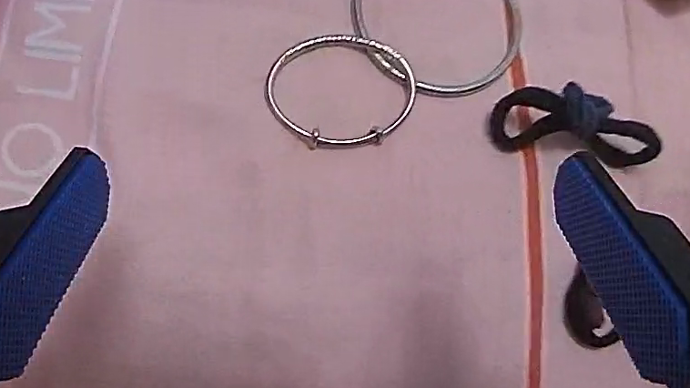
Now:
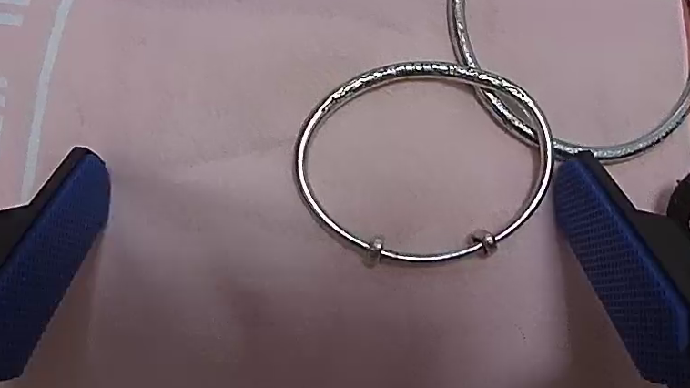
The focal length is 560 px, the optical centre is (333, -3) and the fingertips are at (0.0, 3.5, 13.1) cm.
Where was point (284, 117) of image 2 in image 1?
[257, 66]
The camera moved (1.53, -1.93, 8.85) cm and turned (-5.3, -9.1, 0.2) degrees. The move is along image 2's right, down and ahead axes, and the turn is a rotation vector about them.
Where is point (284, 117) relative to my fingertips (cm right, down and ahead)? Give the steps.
In image 1: (257, 66)
Lens distortion: small
Corrected for the turn = (257, 66) rotated by (5.3, 9.1, -0.2) degrees = (347, 13)
Parallax in y = 13 - 117 = -104 px
Pixels from centre = 13 - (-3) = 16 px
Depth = (focal length · move down - pixels from centre · move ahead) / parallax = (560 · (-1.93) - 16 · 8.85) / (-104) = (-1080.8 - 141.6) / (-104) = -1222.4 / (-104) = 11.8 cm
Right of the camera = (x - centre x) · depth / focal length = (284 - 333) · 11.8 / 560 = -1.0 cm
Down from the camera = (y - centre y) · depth / focal length = (117 - (-3)) · 11.8 / 560 = 2.5 cm
Offset = (right, down, depth) - fingertips = (-1.0, 2.5, 11.8) - (0.0, 3.5, 13.1) = (-1.0, -1.0, -1.3) cm
Between the fingers? maybe
